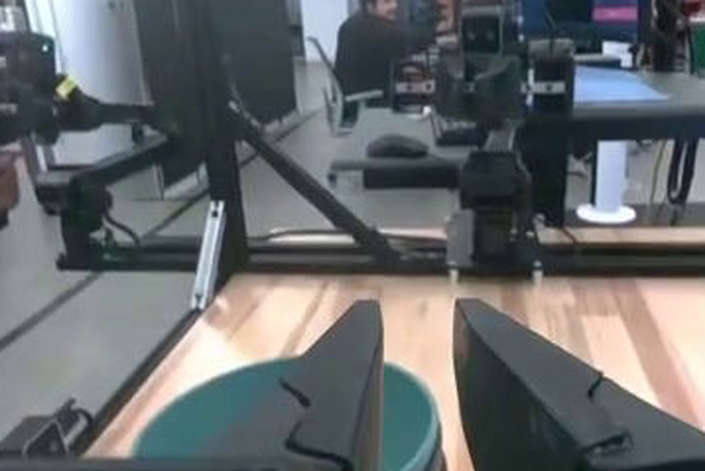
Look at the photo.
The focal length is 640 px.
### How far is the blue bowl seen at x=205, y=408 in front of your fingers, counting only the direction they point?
About 7.9 in.

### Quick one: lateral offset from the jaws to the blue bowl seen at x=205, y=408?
Left 3.7 in.

